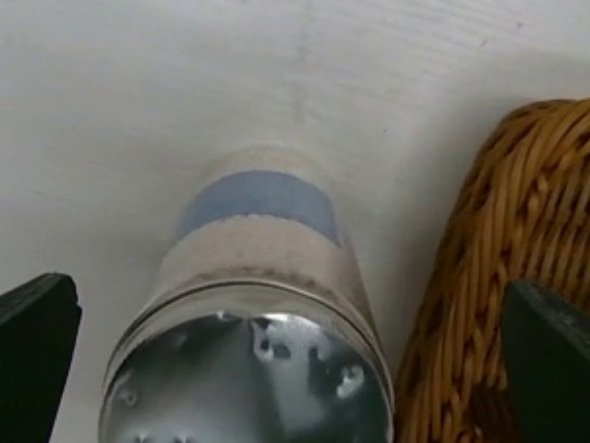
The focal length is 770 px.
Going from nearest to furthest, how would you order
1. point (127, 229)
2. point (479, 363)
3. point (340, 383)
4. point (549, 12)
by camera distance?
1. point (340, 383)
2. point (479, 363)
3. point (549, 12)
4. point (127, 229)

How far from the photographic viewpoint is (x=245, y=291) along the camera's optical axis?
148 millimetres

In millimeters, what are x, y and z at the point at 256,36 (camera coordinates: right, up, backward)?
(-13, 66, -272)

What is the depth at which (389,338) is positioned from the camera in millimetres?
305

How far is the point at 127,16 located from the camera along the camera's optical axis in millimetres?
270

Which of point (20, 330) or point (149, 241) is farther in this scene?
point (149, 241)

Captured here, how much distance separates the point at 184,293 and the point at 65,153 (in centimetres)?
15.2

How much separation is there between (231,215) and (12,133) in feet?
0.410

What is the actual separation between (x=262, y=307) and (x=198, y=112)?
0.149 m

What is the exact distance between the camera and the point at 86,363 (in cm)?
30.7

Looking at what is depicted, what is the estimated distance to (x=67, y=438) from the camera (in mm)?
316

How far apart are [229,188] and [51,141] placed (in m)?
0.088

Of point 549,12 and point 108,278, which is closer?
point 549,12

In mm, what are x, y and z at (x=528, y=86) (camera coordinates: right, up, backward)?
(85, 49, -278)

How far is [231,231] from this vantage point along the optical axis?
0.598 feet

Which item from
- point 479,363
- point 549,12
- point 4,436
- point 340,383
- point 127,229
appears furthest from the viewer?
point 127,229

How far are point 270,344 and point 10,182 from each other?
0.179 m

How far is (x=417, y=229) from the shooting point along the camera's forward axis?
0.961ft

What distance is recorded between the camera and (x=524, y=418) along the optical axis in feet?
0.436

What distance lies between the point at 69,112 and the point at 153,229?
2.08 inches

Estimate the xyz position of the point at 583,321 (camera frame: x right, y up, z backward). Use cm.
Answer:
(4.4, -1.5, -11.6)

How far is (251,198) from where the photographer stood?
0.214 m
